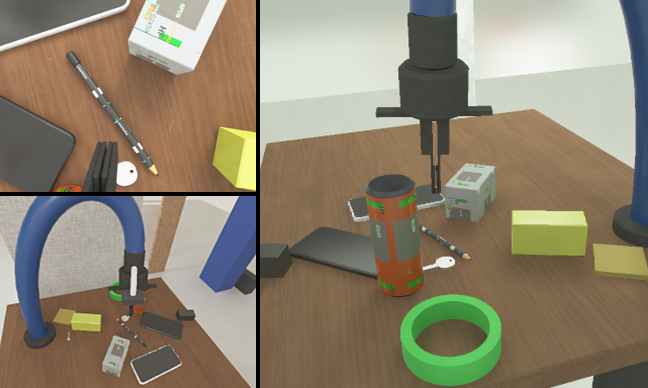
Query: Which is at a greater distance from the camera, the box at pixel x=174, y=32 or the pen at pixel x=111, y=111?
Result: The pen
Query: Which is at a greater distance from the camera, point x=189, y=8 or point x=221, y=63?
Result: Point x=221, y=63
Query: Which is at a greater distance from the camera, point x=167, y=99 or point x=165, y=4?
Result: Point x=167, y=99
Query: camera to point x=51, y=51 distance pls
Answer in cm.
Result: 18.8 cm
Query: If I'm looking through this camera, how far away is the key at pixel x=126, y=173 (cm)?
Result: 18.9 cm
Query: Camera distance of point x=133, y=53 (cm)?
Result: 17.7 cm
Query: Camera distance of point x=34, y=125 (cm)?
Result: 18.4 cm
